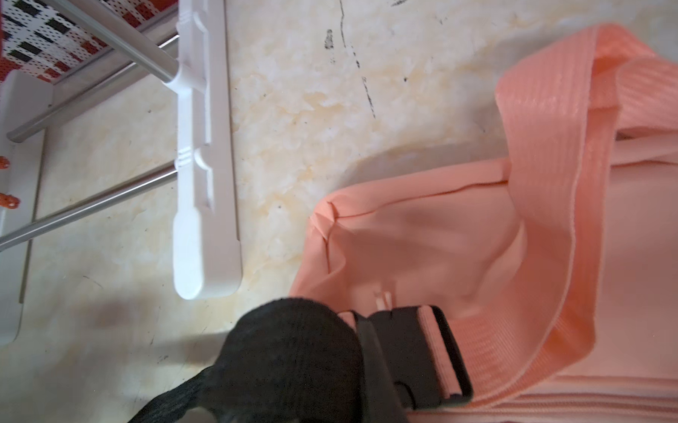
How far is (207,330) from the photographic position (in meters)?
0.254

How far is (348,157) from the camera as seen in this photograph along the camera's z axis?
22.6 centimetres

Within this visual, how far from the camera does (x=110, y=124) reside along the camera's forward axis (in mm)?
378

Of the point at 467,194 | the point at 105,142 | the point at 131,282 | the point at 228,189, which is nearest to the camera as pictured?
the point at 467,194

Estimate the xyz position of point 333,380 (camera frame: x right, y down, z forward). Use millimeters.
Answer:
(-1, 41, 68)

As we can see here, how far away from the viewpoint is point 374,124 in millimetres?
222

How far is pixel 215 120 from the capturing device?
25.9 cm

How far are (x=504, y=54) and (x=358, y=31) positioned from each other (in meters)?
0.133

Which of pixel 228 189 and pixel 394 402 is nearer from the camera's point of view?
pixel 394 402

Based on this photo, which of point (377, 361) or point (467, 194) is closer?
point (377, 361)

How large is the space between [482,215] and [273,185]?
0.183 meters

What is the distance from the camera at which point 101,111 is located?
392 millimetres

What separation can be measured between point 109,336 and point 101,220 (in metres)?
0.138

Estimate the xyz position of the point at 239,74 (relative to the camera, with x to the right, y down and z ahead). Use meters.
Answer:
(-0.115, -0.149, 0.294)

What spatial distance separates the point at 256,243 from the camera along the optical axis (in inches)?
9.77

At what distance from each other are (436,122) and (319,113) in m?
0.111

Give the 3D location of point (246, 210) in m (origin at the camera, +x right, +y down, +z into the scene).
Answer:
(-0.092, -0.001, 0.258)

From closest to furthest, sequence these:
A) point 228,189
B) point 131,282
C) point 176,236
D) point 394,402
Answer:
point 394,402
point 176,236
point 228,189
point 131,282

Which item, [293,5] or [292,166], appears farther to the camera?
[293,5]

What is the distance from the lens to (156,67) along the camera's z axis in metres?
0.228

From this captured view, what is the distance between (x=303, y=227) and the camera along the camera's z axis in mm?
232

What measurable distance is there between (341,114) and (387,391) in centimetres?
21.5

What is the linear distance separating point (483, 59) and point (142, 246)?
395 millimetres
